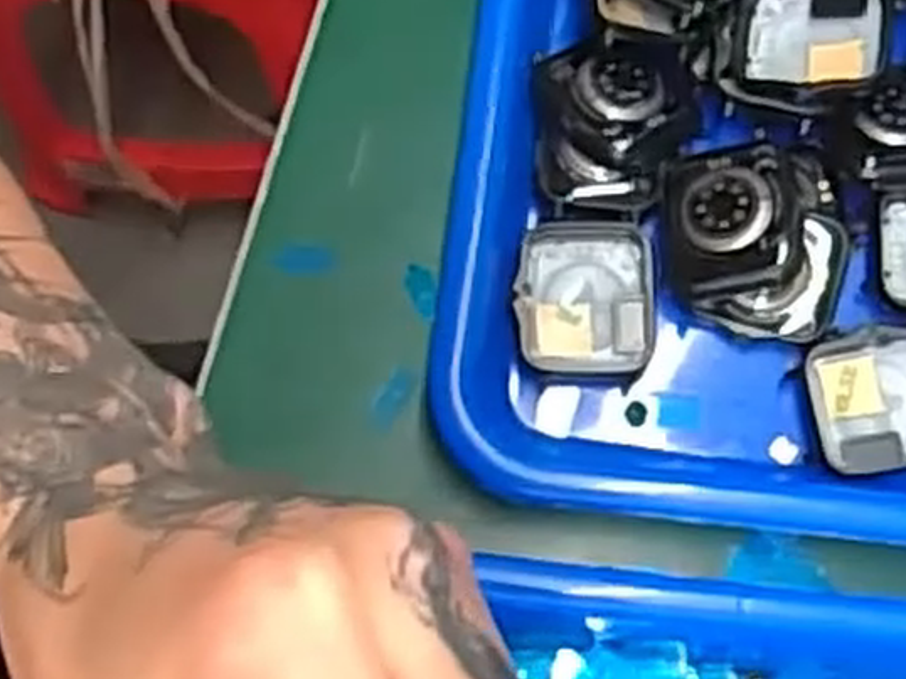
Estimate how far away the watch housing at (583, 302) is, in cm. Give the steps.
Endpoints: (583, 219), (583, 385)
True span ≈ 4.6 cm
Span in pixels = 385 − 219 = 166 px
Focal length ≈ 1320 px
Distance from the camera = focal length × true span ÷ span in pixels = 1320 × 4.6 ÷ 166 = 36.6 cm
